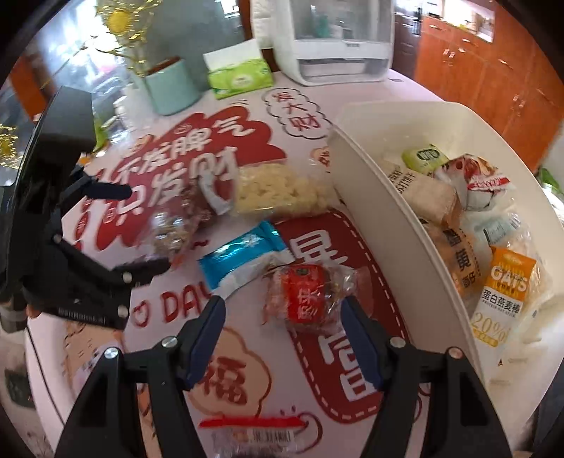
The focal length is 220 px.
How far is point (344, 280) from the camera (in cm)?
16.4
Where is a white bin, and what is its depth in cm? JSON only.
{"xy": [369, 131], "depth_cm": 19.5}
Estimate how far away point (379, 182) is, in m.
0.126
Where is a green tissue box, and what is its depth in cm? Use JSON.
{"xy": [249, 75], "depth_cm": 35.0}
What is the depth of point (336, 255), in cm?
19.5
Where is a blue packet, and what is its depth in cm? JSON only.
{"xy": [247, 256], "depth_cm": 18.0}
